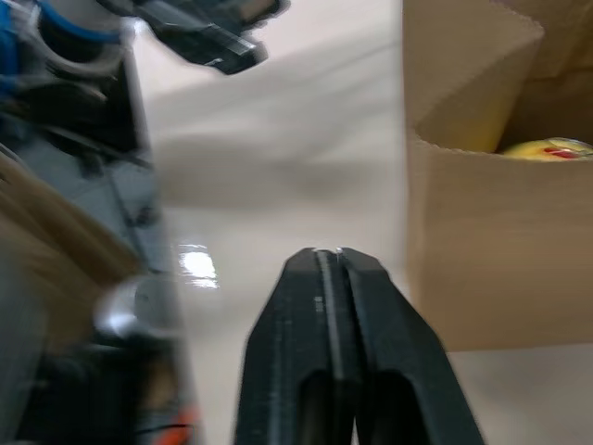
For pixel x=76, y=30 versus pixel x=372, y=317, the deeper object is pixel x=76, y=30.
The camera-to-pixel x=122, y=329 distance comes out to 0.32 meters.
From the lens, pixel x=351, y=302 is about 0.07 meters away.
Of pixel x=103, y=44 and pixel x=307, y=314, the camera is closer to pixel x=307, y=314.
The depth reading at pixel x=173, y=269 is 0.29 meters.
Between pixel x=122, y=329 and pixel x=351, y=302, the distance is 0.30 meters.
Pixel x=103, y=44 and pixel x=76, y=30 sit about 0.02 meters from each other.
